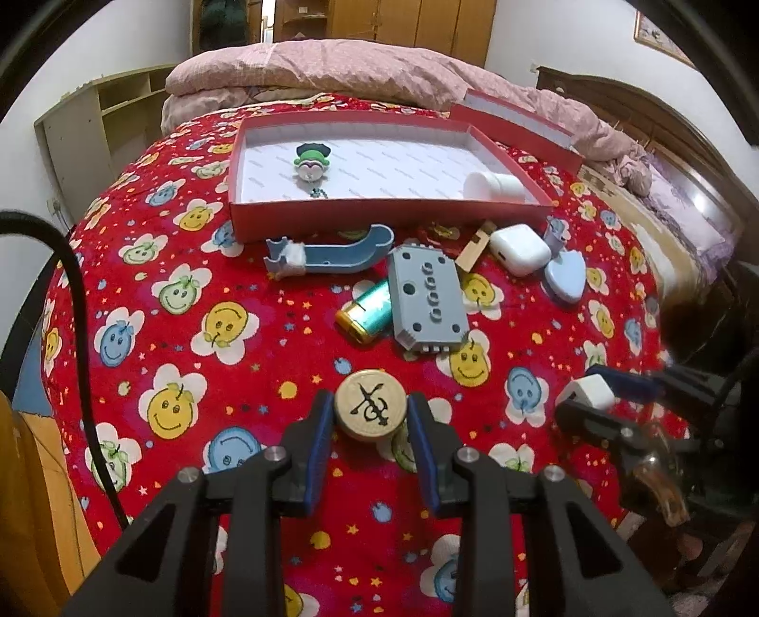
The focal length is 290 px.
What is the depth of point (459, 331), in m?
0.15
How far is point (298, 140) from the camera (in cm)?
26.0
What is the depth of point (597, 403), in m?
0.12
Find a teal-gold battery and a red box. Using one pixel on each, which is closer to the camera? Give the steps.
Teal-gold battery: at (367, 315), depth ≈ 15.2 cm
Red box: at (499, 118), depth ≈ 39.4 cm
Depths: 15.2 < 39.4
Closer to the camera: teal-gold battery
